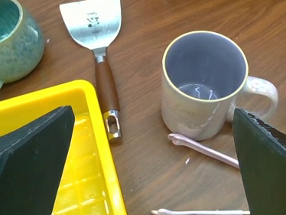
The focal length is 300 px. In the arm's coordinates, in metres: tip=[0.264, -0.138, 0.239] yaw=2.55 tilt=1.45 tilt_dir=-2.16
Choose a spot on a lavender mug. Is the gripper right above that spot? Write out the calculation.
Lavender mug: pixel (203, 82)
Spot straight below the gripper: (159, 201)
Error right in the picture ~ 0.056 m
Error up in the picture ~ 0.140 m
Picture right, in the arm's axes = (cos(yaw), sin(yaw)) = (cos(2.55), sin(2.55)) = (-0.830, 0.558)
Picture up, in the arm's axes = (-sin(yaw), cos(yaw)) = (-0.558, -0.830)
Move = error right * picture right + error up * picture up = 0.056 * (-0.830, 0.558) + 0.140 * (-0.558, -0.830) = (-0.125, -0.085) m
Goal = tip + move = (0.264, -0.138) + (-0.125, -0.085) = (0.139, -0.223) m
Length of the move = sqrt((-0.125)**2 + (-0.085)**2) = 0.151 m
Lined up (within 0.02 m)? 0.151 >= 0.02, so no
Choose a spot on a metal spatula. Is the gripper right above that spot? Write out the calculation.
Metal spatula: pixel (93, 29)
Spot straight below the gripper: (159, 201)
Error right in the picture ~ -0.103 m
Error up in the picture ~ 0.237 m
Picture right, in the arm's axes = (cos(yaw), sin(yaw)) = (cos(2.55), sin(2.55)) = (-0.830, 0.558)
Picture up, in the arm's axes = (-sin(yaw), cos(yaw)) = (-0.558, -0.830)
Move = error right * picture right + error up * picture up = -0.103 * (-0.830, 0.558) + 0.237 * (-0.558, -0.830) = (-0.047, -0.254) m
Goal = tip + move = (0.264, -0.138) + (-0.047, -0.254) = (0.217, -0.392) m
Length of the move = sqrt((-0.047)**2 + (-0.254)**2) = 0.258 m
Lined up (within 0.02 m)? 0.258 >= 0.02, so no
